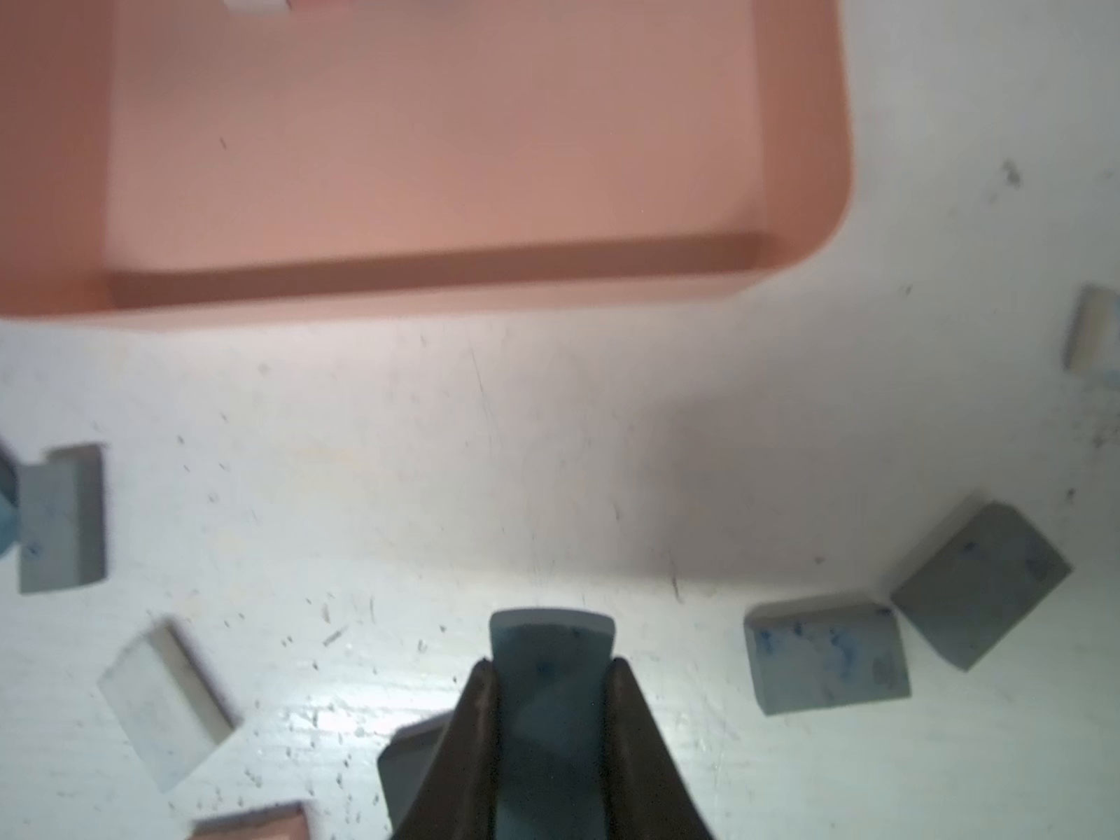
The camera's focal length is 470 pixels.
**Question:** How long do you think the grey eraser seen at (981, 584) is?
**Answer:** about 4.6 centimeters

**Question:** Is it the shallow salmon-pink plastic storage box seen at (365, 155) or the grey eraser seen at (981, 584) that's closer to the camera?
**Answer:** the grey eraser

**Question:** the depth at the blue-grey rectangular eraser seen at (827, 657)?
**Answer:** about 14.6 centimeters

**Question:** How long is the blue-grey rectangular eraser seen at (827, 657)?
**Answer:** about 4.6 centimeters

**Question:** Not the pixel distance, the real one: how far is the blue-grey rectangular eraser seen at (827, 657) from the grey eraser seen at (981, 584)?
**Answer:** about 5.1 centimeters

